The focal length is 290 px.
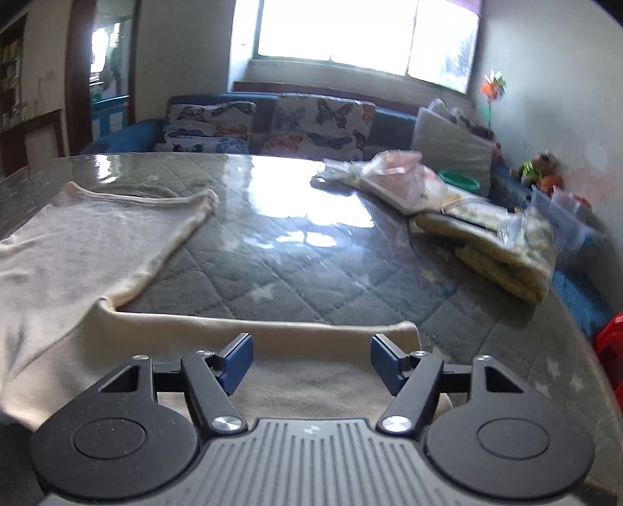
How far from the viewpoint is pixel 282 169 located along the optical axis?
18.11 inches

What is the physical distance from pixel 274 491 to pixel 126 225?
0.328 meters

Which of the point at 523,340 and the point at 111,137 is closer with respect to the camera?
the point at 523,340

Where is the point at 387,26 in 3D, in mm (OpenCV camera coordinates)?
(667, -2144, 1804)

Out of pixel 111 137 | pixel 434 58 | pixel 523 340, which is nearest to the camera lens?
pixel 523 340

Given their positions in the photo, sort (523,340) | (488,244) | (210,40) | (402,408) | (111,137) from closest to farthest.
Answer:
(402,408)
(523,340)
(488,244)
(111,137)
(210,40)

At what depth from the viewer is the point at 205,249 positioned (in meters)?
0.257

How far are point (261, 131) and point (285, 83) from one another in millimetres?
590

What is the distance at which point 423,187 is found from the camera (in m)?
0.350

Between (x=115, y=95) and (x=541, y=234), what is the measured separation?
14.677 feet

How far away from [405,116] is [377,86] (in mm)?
698

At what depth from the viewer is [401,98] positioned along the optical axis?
209.1 centimetres

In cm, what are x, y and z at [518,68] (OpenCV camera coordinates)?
(152.2, -147.9, 131.0)

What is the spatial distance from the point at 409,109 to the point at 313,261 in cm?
223.9

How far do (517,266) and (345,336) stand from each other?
0.689ft

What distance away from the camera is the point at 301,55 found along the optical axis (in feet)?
6.688

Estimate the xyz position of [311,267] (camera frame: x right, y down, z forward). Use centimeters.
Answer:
(0.0, -0.2, 25.4)

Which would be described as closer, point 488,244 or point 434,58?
point 488,244

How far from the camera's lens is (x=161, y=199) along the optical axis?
1.057 feet

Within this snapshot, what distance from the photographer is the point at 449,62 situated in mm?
1931

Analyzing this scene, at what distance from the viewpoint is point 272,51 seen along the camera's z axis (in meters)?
2.015

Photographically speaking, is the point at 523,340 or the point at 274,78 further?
the point at 274,78

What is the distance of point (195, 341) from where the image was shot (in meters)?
0.160
